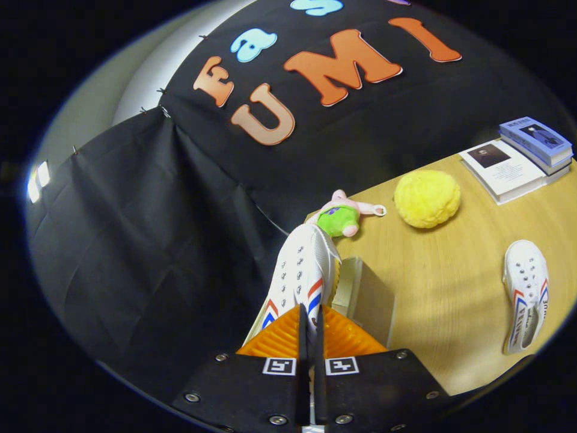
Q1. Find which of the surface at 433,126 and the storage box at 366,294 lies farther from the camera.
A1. surface at 433,126

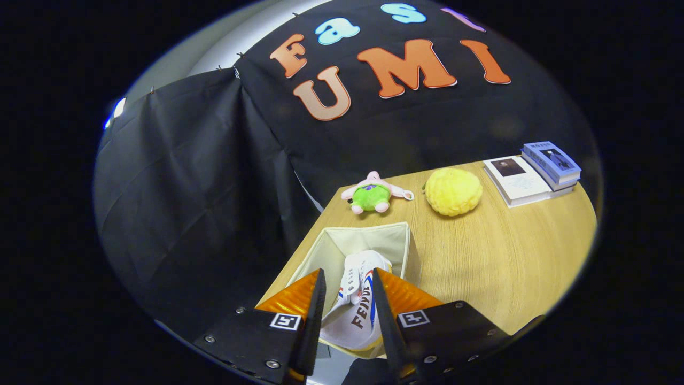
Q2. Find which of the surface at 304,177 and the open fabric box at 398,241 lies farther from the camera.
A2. surface at 304,177

